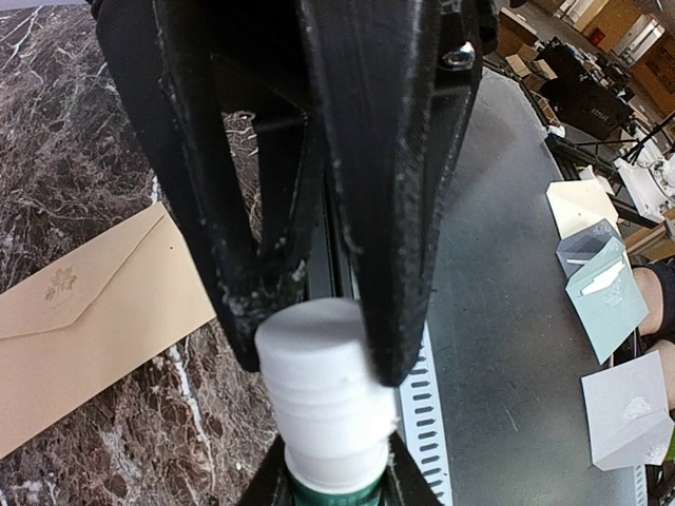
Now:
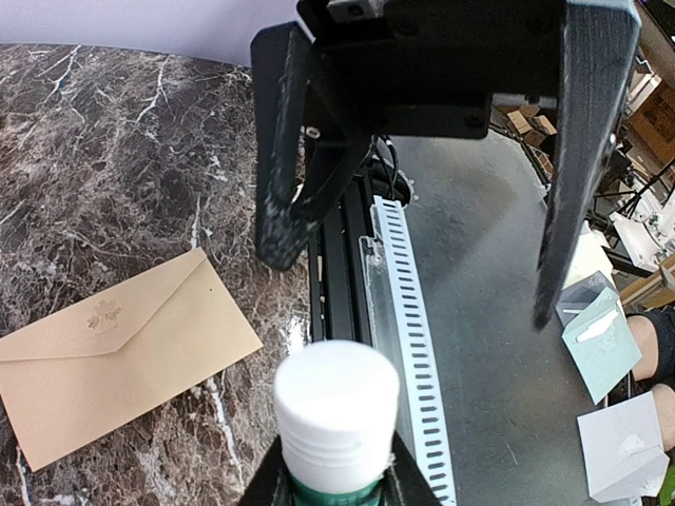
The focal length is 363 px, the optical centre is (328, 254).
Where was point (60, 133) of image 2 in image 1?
[18, 97]
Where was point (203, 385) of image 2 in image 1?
[165, 354]
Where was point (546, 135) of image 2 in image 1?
[546, 80]
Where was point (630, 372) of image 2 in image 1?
[636, 329]
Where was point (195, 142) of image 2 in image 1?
hidden
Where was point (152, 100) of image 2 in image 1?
hidden
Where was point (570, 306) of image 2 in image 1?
[574, 256]
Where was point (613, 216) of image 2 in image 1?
[617, 163]
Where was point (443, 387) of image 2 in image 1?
[435, 348]
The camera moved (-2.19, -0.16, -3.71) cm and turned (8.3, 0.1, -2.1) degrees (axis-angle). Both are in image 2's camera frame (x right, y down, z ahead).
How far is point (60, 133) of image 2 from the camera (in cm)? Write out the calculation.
Same point in image 1: (18, 97)
Lens distortion: too large to triangulate
Depth ≈ 33.8 cm
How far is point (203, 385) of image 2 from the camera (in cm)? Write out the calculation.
Same point in image 1: (165, 354)
Lens distortion: too large to triangulate
Depth ≈ 25.8 cm
